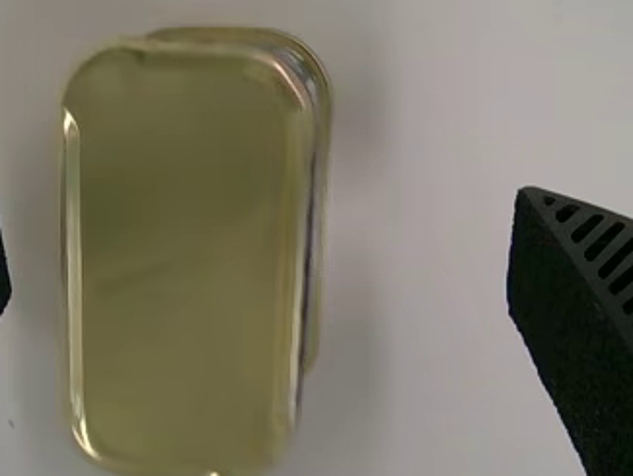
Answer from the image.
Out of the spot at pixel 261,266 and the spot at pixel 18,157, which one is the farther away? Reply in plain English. The spot at pixel 18,157, it's more distant.
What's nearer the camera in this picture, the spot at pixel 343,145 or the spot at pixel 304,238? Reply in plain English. The spot at pixel 304,238, by the look of it.
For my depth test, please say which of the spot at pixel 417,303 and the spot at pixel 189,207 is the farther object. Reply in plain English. The spot at pixel 417,303 is more distant.
